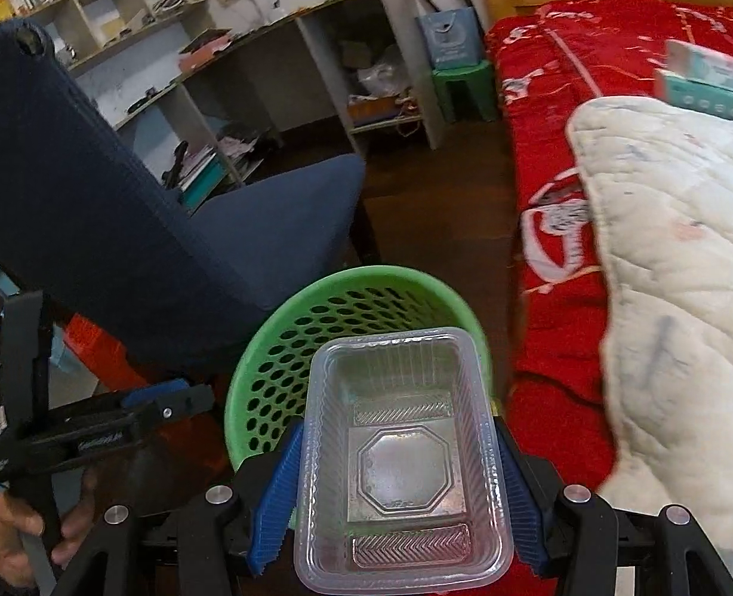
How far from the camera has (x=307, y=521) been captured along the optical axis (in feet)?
0.280

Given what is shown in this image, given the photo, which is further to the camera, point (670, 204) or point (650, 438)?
point (670, 204)

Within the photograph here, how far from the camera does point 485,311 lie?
862mm

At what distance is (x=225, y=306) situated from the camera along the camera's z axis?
0.383 meters

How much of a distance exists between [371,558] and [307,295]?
0.332 metres

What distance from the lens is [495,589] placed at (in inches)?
5.90

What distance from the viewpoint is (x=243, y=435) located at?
0.342m

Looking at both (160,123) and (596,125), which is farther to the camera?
(160,123)

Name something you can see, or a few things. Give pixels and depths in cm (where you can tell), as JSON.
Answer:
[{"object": "green stool", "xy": [464, 74], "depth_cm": 132.3}, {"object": "tissue pack", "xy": [706, 76]}, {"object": "basket", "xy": [276, 380], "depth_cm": 41.3}, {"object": "white quilt", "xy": [723, 283]}, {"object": "clear plastic food tray", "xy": [403, 462]}, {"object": "blue office chair", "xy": [97, 211], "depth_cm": 25.6}]

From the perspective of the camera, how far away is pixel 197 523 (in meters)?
0.062

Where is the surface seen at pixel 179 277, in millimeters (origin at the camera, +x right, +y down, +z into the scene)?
(-189, -23, 339)

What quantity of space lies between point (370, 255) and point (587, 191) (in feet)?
1.771

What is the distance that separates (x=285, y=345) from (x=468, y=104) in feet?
5.010

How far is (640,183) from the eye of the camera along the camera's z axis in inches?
9.23

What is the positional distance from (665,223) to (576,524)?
0.241 m

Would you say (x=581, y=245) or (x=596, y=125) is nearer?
(x=581, y=245)

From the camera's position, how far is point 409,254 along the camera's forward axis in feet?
3.572

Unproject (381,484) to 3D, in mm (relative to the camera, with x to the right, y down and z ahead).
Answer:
(4, 60, 108)
